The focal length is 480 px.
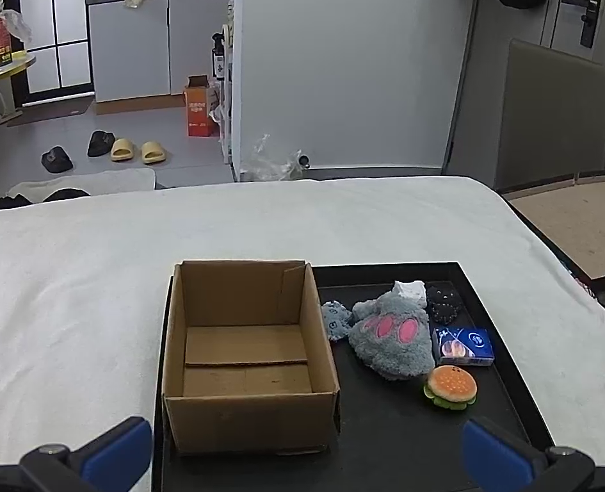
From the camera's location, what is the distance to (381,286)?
2.231 feet

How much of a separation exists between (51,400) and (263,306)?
28.1 cm

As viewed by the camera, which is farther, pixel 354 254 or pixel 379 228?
pixel 379 228

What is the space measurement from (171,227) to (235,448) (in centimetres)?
48.6

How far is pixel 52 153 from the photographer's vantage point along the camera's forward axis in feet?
6.75

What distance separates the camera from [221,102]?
2137 millimetres

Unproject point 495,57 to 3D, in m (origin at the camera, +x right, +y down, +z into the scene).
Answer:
(0.734, -0.748, 1.639)

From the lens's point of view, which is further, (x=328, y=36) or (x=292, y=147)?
(x=292, y=147)

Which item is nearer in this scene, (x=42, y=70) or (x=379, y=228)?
(x=379, y=228)

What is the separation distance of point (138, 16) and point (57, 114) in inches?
34.06

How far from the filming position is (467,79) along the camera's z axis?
1857 millimetres

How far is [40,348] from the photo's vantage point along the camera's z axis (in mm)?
552

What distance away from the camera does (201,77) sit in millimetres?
2394

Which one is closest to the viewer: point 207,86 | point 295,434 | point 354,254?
point 295,434

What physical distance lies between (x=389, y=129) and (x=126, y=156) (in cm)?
122.3

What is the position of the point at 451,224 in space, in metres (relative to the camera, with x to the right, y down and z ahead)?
(0.279, -0.044, 0.866)

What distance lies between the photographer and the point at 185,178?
6.673ft

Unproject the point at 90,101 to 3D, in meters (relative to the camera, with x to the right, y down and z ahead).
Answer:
(-1.459, -1.039, 2.980)

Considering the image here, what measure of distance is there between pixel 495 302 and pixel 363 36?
1405mm

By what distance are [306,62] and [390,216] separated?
43.99 inches

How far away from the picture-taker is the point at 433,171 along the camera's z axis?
2115 mm

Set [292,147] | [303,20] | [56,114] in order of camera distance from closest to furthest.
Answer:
1. [303,20]
2. [292,147]
3. [56,114]

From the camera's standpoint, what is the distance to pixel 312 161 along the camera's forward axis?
6.522ft
